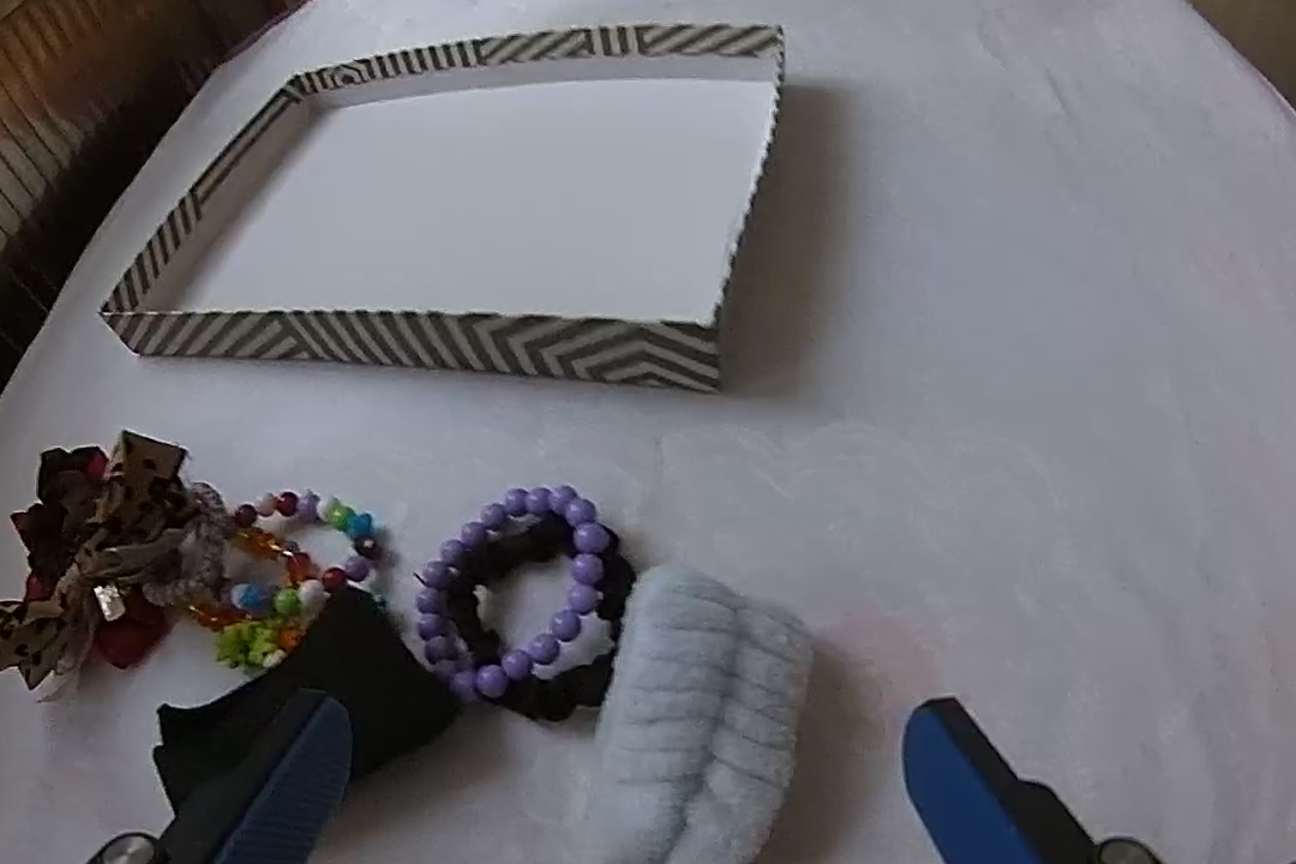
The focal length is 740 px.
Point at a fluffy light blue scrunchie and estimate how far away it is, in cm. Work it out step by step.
Position in the image: (702, 703)
Edge pixels: (600, 715), (792, 763)
Size in pixels = √((792 − 600)² + (763 − 715)²) = 198 px
Physical size ≈ 4.9 cm
Distance = focal length × physical size ÷ size in pixels = 740 × 4.9 ÷ 198 = 18.3 cm
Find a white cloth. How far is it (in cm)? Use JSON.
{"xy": [1083, 427], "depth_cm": 22.6}
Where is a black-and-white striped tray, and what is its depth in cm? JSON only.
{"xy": [423, 340], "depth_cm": 26.9}
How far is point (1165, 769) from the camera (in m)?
0.167
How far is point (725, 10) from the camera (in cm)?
38.2
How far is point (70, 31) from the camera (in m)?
0.425
